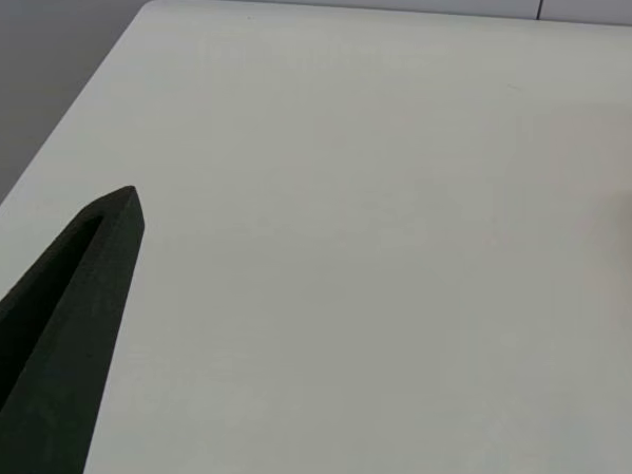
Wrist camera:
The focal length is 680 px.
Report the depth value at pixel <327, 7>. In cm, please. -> 71
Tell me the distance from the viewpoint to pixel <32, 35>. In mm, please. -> 782
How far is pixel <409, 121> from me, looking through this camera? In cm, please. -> 55
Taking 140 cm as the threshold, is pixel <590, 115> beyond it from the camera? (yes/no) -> no
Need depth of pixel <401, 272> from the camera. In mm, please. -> 416
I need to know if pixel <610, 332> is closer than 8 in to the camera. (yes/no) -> no
